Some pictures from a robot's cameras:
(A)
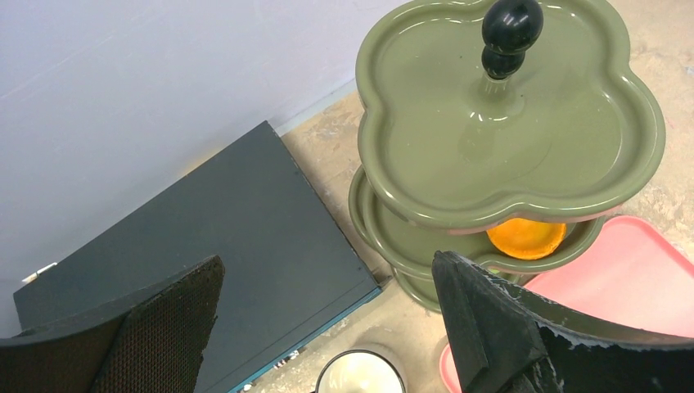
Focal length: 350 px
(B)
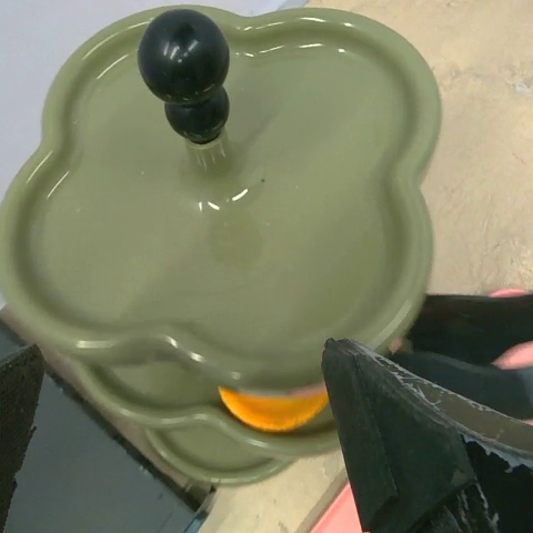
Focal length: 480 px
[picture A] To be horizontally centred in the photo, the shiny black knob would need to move left.
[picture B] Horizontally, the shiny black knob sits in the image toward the left.
